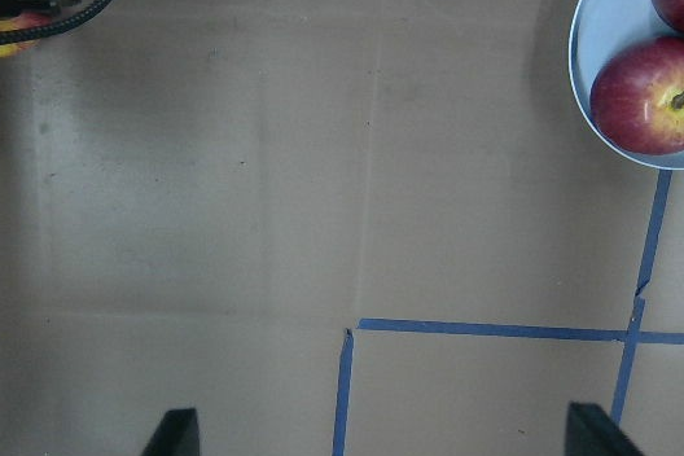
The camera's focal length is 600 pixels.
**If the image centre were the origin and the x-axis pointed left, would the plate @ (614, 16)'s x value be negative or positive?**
negative

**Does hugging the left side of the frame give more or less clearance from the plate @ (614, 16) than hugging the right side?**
more

